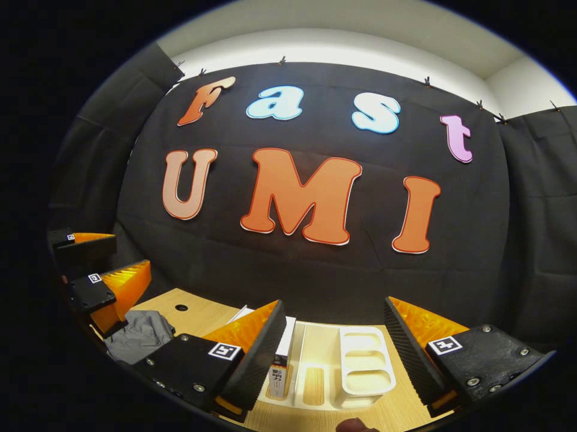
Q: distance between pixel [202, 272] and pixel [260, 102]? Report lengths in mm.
Roughly 774mm.
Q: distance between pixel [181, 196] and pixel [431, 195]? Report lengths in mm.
Roughly 921mm.
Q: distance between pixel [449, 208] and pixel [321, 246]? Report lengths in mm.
Roughly 485mm.
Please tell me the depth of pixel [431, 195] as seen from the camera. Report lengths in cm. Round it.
Maybe 51cm.
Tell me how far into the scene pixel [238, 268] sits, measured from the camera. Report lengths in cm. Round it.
65cm.
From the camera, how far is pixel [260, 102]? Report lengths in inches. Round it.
Pixel [260, 102] sits about 24in away.
